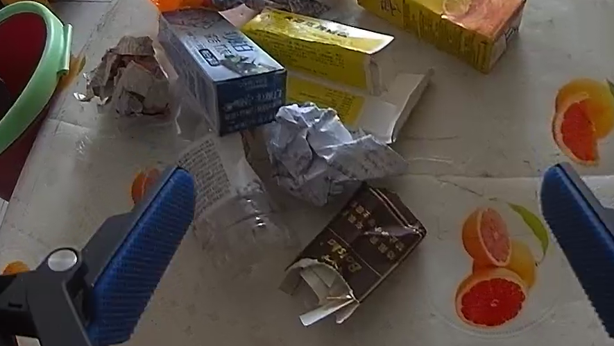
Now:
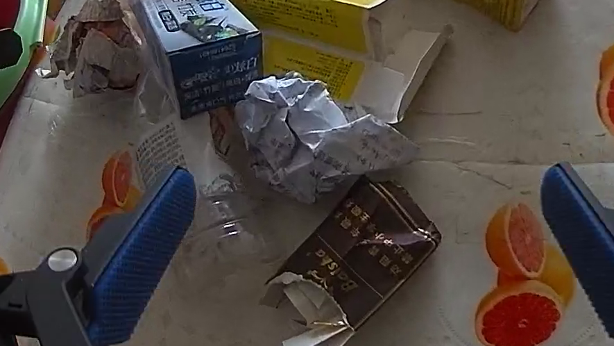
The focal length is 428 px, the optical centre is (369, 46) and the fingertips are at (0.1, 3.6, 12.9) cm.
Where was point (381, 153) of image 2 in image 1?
[379, 165]
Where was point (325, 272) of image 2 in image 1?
[336, 256]
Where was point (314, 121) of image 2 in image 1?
[328, 139]
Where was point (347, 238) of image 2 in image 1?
[353, 230]
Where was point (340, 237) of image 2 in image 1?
[347, 229]
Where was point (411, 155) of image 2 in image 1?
[402, 169]
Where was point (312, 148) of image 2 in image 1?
[327, 158]
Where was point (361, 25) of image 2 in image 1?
[363, 67]
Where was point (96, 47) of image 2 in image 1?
[134, 77]
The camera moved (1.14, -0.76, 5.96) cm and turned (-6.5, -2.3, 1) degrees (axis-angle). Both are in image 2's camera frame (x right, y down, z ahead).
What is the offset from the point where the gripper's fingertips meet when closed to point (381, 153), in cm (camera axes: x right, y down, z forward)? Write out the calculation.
Match in image 1: (379, 165)
Lens distortion: small
Without the rotation = (379, 165) rotated by (6.5, 2.3, -1) degrees = (397, 114)
Disparity in y = 114 - 153 = -39 px
Pixels from centre = 114 - 46 = 68 px
Depth = (focal length * move down - pixels from centre * move ahead) / disparity = (428 * (-0.76) - 68 * 5.96) / (-39) = (-325.28 - 405.28) / (-39) = -730.56 / (-39) = 18.7 cm
Right of the camera = (x - centre x) * depth / focal length = (381 - 369) * 18.7 / 428 = 0.5 cm
Down from the camera = (y - centre y) * depth / focal length = (153 - 46) * 18.7 / 428 = 4.7 cm
From the fingertips = (right, down, depth) - fingertips = (0.5, 4.7, 18.7) - (0.1, 3.6, 12.9) = (0.4, 1.1, 5.8) cm
Between the fingers? no
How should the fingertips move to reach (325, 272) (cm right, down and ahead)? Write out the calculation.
Match in image 1: (336, 256)
Lens distortion: large, but it mostly cancels out here
Without the rotation = (336, 256) rotated by (6.5, 2.3, -1) degrees = (357, 199)
Disparity in y = 199 - 272 = -73 px
Pixels from centre = 199 - 46 = 153 px
Depth = (focal length * move down - pixels from centre * move ahead) / disparity = (428 * (-0.76) - 153 * 5.96) / (-73) = (-325.28 - 911.88) / (-73) = -1237.16 / (-73) = 16.9 cm
Right of the camera ~ -1.9 cm
Down from the camera ~ 9.9 cm
From the fingertips = (right, down, depth) - fingertips = (-1.9, 9.9, 16.9) - (0.1, 3.6, 12.9) = (-2.0, 6.3, 4.0) cm
Between the fingers? no
